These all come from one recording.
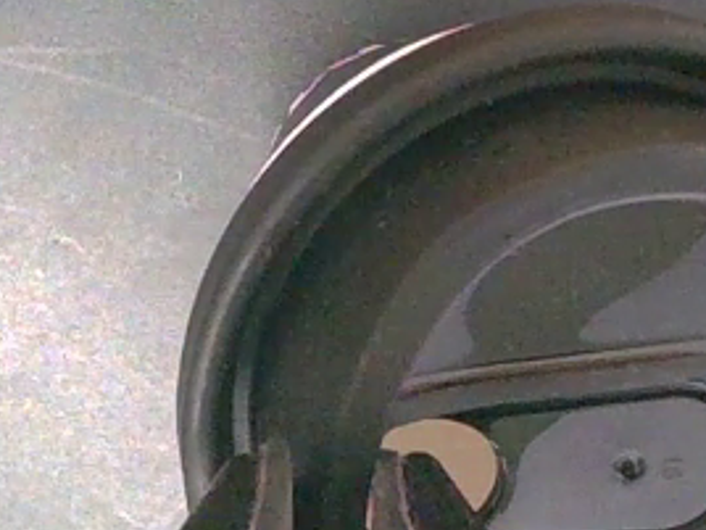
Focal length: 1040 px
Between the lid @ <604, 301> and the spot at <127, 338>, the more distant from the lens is the spot at <127, 338>.
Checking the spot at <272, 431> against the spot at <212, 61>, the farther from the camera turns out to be the spot at <212, 61>.
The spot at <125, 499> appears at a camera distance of 25.4 centimeters.
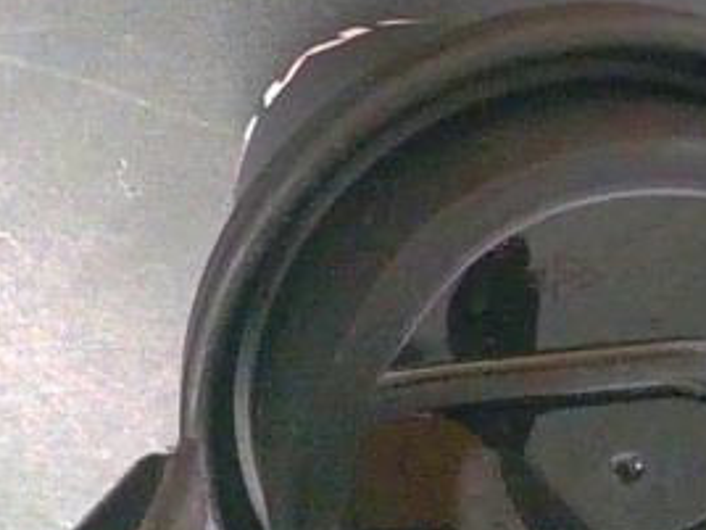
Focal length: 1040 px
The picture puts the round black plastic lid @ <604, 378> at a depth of 10.1 centimeters.
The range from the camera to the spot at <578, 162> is 9.2 centimeters.
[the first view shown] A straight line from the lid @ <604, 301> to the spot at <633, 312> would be 0.3 centimeters long.
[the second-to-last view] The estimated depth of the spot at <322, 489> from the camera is 9.5 centimeters.
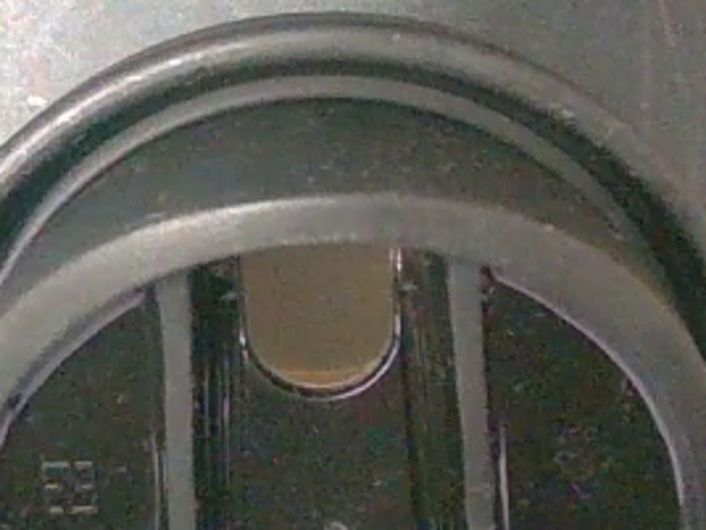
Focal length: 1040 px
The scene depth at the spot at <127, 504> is 9.1 centimeters.
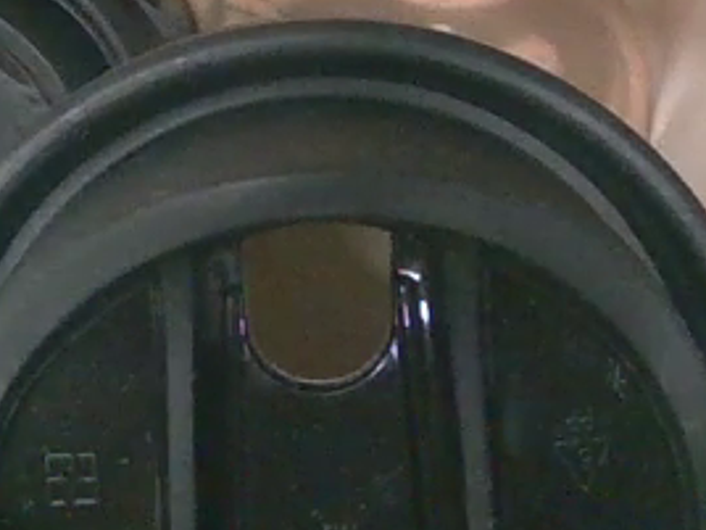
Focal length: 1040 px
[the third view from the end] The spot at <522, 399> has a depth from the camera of 10.2 centimeters.
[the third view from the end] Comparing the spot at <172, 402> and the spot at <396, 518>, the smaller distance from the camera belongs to the spot at <396, 518>.
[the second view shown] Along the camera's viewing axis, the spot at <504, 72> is 10.2 centimeters out.
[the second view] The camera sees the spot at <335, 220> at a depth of 10.3 centimeters.
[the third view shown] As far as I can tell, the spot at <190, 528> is 9.1 centimeters from the camera.
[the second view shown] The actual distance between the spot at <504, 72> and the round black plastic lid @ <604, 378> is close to 3.1 centimeters.
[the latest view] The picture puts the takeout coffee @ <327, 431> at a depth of 9.2 centimeters.
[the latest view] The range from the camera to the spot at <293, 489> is 9.2 centimeters.
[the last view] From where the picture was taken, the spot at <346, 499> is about 9.2 centimeters away.
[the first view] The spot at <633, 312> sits 10.0 centimeters from the camera.
